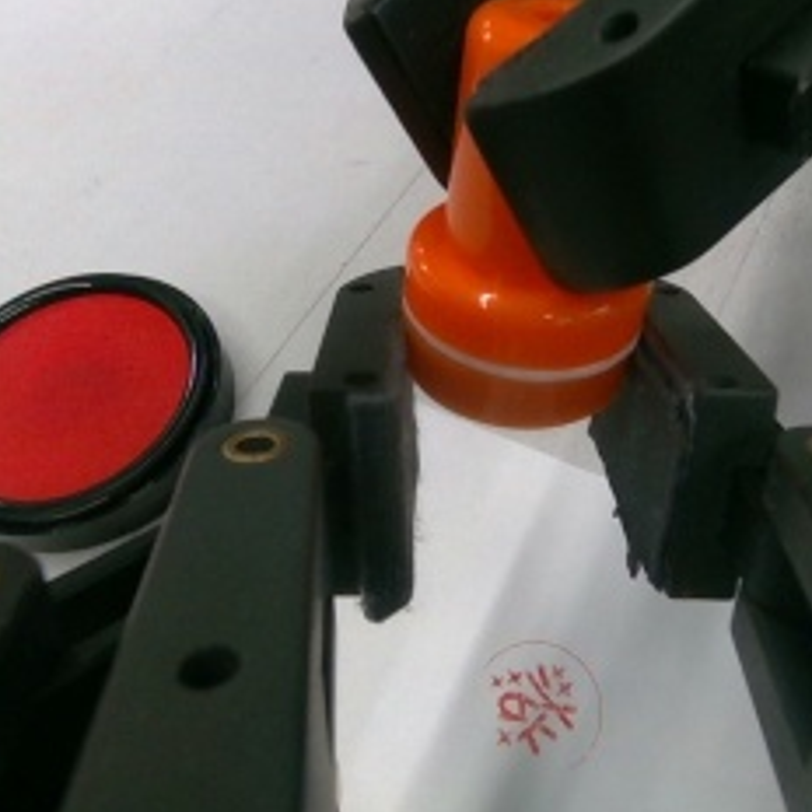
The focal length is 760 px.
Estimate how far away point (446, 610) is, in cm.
15.1
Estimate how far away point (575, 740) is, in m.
0.137
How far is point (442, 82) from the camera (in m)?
0.077
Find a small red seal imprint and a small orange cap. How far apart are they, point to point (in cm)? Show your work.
Small red seal imprint: at (540, 677), depth ≈ 14.3 cm
Small orange cap: at (519, 344), depth ≈ 8.5 cm
Difference across the image ≈ 5.9 cm
Depth difference = 14.3 - 8.5 = 5.8 cm
Distance = sqrt(difference across the image^2 + depth difference^2) = sqrt(5.9^2 + 5.8^2) = 8.3 cm
